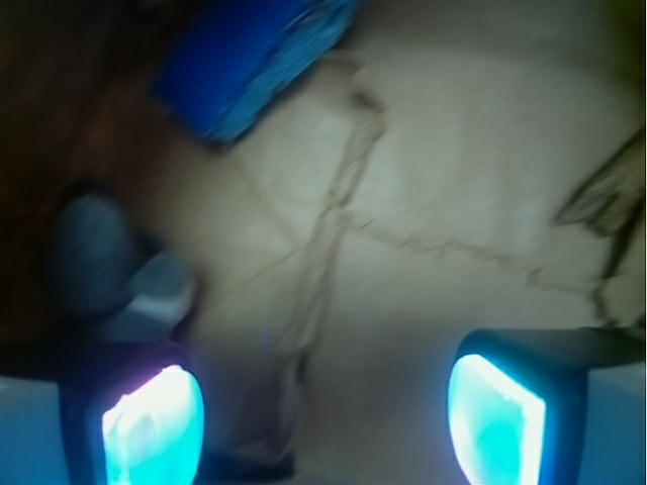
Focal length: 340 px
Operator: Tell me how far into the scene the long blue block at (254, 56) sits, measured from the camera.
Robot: 0.106 m
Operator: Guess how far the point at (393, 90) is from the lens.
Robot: 0.133 m
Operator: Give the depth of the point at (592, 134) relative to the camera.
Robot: 0.123 m
